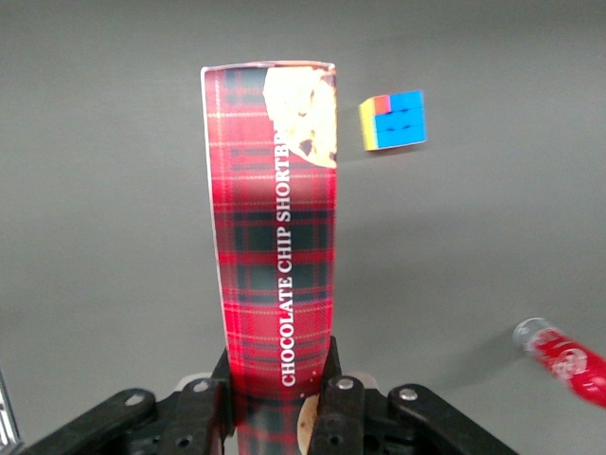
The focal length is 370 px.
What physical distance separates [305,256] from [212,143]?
4.1cm

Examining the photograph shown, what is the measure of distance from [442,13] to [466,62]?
63 millimetres

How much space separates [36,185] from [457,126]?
532mm

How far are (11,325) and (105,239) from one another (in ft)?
0.587

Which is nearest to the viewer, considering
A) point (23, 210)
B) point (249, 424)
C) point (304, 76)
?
point (304, 76)

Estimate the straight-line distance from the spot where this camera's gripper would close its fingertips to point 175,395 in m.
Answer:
0.054

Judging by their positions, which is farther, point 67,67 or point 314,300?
point 67,67

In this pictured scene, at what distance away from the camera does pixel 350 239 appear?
482 millimetres

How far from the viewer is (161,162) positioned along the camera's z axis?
455 millimetres

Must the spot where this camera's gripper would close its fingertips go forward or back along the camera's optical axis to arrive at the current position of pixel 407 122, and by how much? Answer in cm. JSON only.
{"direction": "forward", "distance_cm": 25.4}

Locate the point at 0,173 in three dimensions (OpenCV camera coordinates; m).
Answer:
(-0.377, -0.072, 0.452)

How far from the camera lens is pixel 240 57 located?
0.436 meters

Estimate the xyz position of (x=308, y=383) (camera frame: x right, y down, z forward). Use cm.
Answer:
(0.1, 4.9, 11.9)

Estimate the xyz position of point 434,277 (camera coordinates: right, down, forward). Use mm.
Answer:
(173, 60, 495)

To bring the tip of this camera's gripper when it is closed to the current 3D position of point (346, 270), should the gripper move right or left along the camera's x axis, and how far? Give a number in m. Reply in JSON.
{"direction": "right", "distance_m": 0.066}

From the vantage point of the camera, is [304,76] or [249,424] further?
[249,424]

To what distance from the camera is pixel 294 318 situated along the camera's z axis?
0.111 m

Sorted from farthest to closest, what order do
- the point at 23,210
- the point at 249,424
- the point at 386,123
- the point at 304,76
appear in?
the point at 23,210
the point at 386,123
the point at 249,424
the point at 304,76

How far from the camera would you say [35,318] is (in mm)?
488

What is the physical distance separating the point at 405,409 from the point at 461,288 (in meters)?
0.440

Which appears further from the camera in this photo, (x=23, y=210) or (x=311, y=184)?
(x=23, y=210)

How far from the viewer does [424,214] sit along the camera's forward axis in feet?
1.570

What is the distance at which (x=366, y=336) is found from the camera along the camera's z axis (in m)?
0.508

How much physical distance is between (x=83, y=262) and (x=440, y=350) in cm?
49.8

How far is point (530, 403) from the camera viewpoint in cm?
53.7

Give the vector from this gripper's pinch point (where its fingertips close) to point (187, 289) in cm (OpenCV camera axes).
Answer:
(-14.4, 2.3, 32.4)

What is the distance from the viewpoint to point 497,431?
0.545 metres
